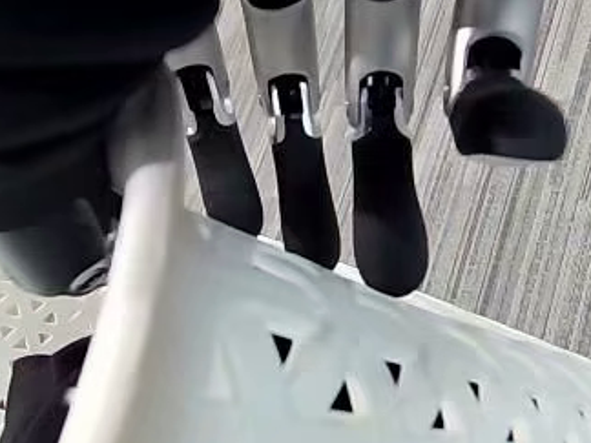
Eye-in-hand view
In this image, the depth of the spot at pixel x=128, y=285 is roughly 7.1 cm.
The Euclidean distance from the spot at pixel x=360, y=106 to the spot at pixel x=387, y=332 measures 6.4 cm.
Weighing the spot at pixel x=223, y=358 against the spot at pixel x=407, y=418 for camera distance, the nearer is the spot at pixel x=223, y=358.
